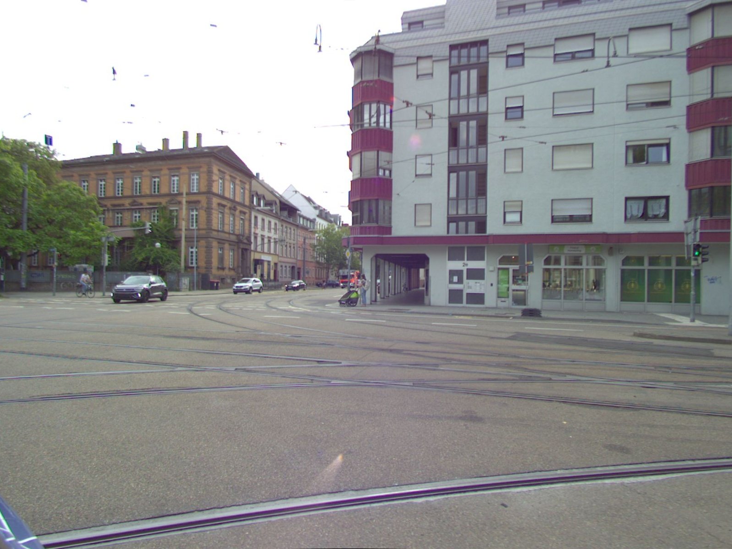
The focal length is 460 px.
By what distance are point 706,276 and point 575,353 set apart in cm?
1779

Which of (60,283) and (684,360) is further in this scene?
(60,283)

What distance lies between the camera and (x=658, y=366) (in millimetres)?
8267

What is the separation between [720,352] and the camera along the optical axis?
33.4ft

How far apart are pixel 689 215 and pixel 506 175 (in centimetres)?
872

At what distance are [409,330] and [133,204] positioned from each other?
5214cm

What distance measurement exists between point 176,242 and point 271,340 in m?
47.6

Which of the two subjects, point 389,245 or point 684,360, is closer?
point 684,360

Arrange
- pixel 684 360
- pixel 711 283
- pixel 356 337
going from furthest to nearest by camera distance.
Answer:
1. pixel 711 283
2. pixel 356 337
3. pixel 684 360

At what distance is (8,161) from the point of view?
33107mm

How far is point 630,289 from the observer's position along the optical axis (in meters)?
23.3

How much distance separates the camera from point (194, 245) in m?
52.7

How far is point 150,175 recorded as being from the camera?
5432cm

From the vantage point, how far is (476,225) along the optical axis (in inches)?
1001

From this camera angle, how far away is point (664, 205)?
23137 mm

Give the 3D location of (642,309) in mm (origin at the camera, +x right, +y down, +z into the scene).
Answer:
(13768, 1715, 23180)

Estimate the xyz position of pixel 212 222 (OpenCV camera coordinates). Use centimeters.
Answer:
(-1777, -588, 5224)

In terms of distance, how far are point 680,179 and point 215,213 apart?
44.8m

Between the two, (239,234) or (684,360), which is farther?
(239,234)

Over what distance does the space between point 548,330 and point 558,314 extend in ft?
26.0

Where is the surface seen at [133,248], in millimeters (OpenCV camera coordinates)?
(-28501, -3162, 55201)

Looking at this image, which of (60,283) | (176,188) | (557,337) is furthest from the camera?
(176,188)

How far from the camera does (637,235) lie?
2225cm
